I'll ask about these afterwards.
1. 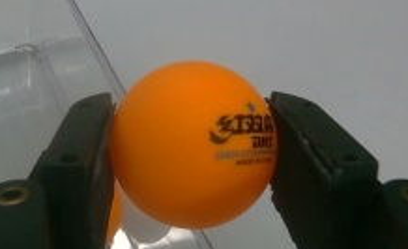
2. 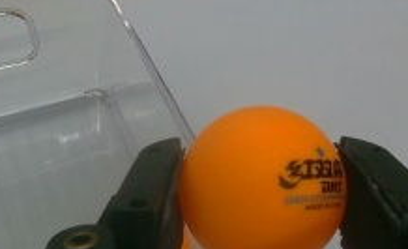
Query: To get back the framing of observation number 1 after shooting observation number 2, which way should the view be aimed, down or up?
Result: down
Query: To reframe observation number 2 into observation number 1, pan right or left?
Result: right
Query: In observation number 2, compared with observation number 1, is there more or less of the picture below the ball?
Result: less
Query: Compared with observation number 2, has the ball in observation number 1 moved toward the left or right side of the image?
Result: left
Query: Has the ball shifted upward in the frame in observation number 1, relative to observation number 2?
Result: yes
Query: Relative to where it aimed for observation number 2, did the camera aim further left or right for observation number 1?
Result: right
